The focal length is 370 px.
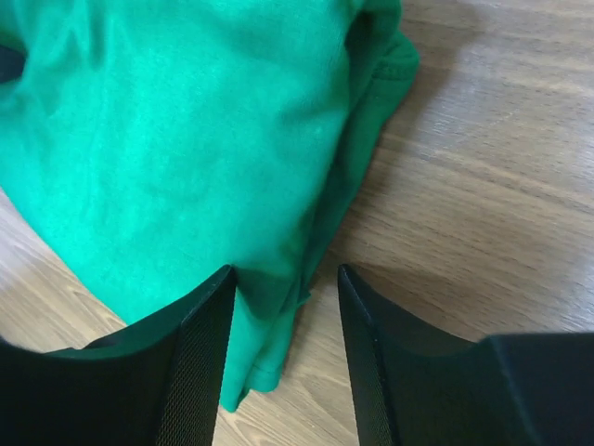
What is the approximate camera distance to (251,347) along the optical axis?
162 mm

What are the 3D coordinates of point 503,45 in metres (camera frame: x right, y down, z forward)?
(0.057, -0.050, 0.101)

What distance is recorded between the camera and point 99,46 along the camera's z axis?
6.30 inches

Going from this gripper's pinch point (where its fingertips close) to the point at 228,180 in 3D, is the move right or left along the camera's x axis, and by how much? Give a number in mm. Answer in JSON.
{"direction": "left", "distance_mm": 21}

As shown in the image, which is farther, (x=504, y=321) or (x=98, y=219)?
(x=98, y=219)

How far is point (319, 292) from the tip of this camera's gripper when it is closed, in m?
0.022

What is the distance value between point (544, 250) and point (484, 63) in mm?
59

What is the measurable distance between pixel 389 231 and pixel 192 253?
3.36 inches

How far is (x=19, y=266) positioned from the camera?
13.81 inches

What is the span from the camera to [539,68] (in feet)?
0.323

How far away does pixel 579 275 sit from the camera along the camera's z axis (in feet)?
0.353

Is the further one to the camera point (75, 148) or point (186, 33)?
point (75, 148)

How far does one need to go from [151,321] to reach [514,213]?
10.9 centimetres

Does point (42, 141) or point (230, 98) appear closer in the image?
point (230, 98)

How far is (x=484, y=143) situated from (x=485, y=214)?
2.2 cm

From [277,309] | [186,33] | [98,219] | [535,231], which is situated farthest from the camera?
[98,219]

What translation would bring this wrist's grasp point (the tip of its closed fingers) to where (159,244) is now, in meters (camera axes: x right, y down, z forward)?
(-0.060, -0.010, 0.022)

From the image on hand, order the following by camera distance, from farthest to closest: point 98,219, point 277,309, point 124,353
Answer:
point 98,219 > point 277,309 > point 124,353

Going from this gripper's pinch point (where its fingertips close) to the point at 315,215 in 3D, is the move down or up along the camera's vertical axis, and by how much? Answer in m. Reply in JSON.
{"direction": "up", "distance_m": 0.023}

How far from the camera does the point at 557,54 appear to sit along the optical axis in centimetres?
9.5

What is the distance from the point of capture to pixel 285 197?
129 mm

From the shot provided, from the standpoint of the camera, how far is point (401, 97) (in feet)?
0.388

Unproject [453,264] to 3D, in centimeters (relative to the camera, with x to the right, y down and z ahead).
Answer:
(5.4, 1.4, 12.7)

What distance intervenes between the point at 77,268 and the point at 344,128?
0.178 metres

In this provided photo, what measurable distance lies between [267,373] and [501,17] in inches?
6.69

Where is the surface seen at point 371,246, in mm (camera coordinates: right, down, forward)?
(28, 8, 142)

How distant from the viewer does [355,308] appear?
10.2 centimetres
